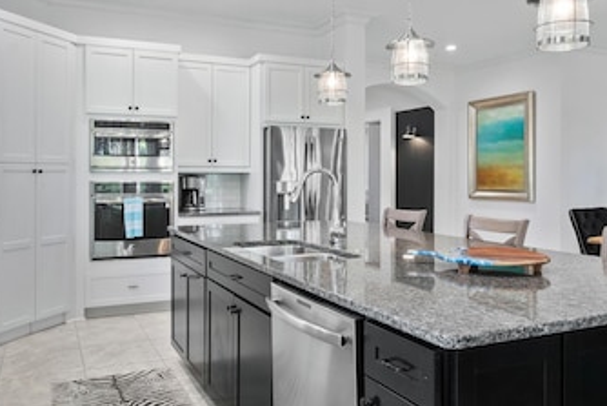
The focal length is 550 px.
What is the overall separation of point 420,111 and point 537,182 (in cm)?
234

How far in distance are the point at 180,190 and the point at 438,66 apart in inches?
178

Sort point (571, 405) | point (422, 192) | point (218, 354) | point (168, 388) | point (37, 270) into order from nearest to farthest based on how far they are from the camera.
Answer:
point (571, 405), point (218, 354), point (168, 388), point (37, 270), point (422, 192)

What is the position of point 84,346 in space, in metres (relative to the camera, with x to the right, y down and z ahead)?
(-1.63, 1.06, 4.07)

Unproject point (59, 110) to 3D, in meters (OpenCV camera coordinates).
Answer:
(-2.04, -0.77, 4.49)

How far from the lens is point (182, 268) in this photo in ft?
11.4

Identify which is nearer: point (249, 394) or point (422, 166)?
point (249, 394)

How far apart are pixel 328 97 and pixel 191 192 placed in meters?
2.35

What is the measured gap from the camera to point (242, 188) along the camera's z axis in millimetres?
5858

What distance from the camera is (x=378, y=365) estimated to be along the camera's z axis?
148cm

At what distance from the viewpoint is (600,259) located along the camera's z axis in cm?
228

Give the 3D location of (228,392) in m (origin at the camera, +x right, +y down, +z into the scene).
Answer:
(-0.37, 0.91, 2.67)

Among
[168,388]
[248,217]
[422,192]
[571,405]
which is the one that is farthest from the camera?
[422,192]

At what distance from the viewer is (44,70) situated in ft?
14.3

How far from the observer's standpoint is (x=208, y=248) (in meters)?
2.86

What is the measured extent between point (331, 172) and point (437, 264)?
3487mm

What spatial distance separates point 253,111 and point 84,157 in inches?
67.7

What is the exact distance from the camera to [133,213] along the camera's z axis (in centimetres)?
489

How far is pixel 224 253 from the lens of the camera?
2.61m

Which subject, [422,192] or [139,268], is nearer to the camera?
[139,268]

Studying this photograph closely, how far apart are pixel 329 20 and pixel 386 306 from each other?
4930 mm

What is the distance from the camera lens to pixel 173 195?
16.6 feet
